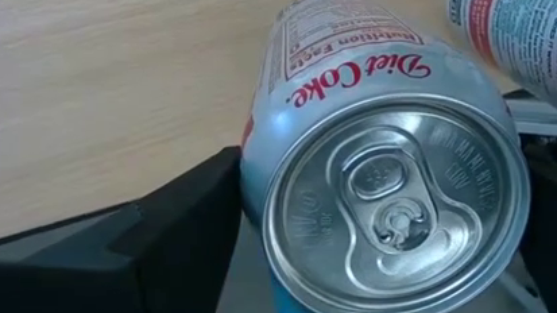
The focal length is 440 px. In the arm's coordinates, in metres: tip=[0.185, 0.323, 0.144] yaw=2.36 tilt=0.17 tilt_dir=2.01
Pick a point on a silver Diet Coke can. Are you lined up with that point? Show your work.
Silver Diet Coke can: at (387, 184)
Where the gripper would land: (381, 173)
Gap right in the picture: about -0.004 m
Gap up in the picture: about 0.011 m, after correcting for the viewing angle (in raw pixels, the point is below the landing spot)
Picture right, in the arm's axes = (cos(yaw), sin(yaw)) = (cos(2.36), sin(2.36)) = (-0.710, 0.704)
Picture up, in the arm's axes = (-sin(yaw), cos(yaw)) = (-0.704, -0.710)
Move = gap right * picture right + gap up * picture up = -0.004 * (-0.710, 0.704) + 0.011 * (-0.704, -0.710) = (-0.005, -0.011) m
New position = tip + move = (0.185, 0.323) + (-0.005, -0.011) = (0.180, 0.312) m
Distance to move = sqrt((-0.005)^2 + (-0.011)^2) = 0.012 m
Lined up (within 0.02 m)? 0.012 < 0.02, so yes
